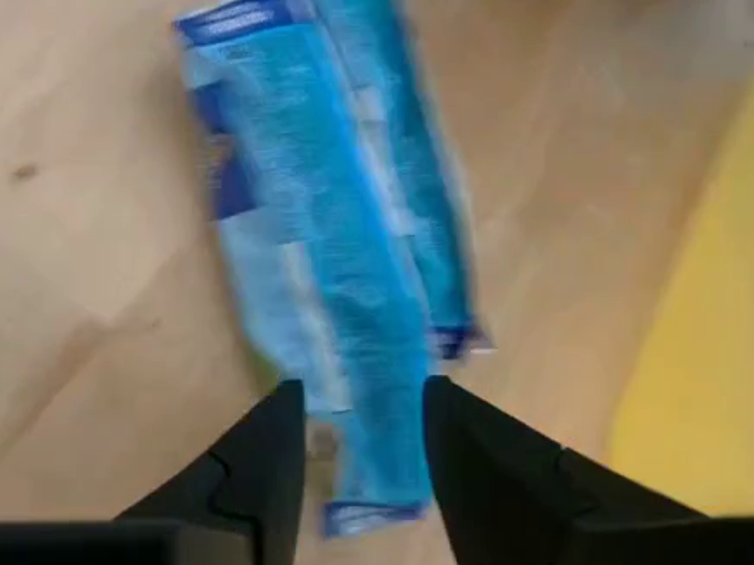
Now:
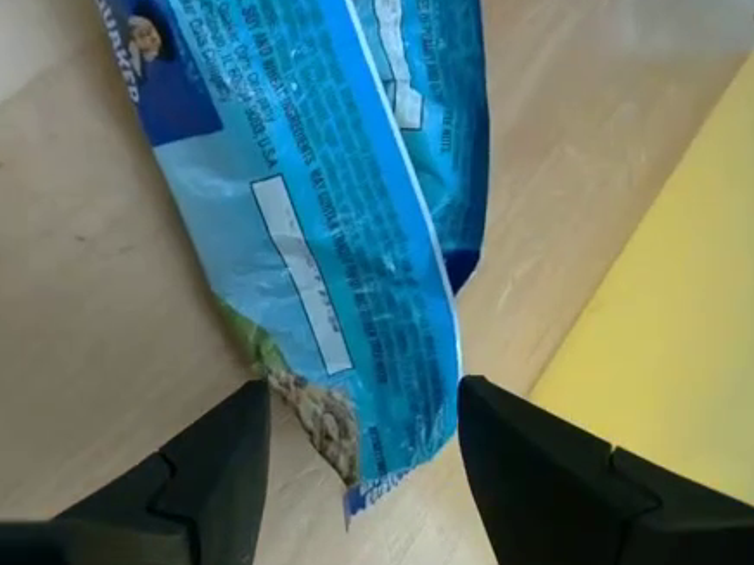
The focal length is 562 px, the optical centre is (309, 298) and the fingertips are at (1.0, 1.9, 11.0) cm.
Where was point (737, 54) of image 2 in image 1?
[740, 81]
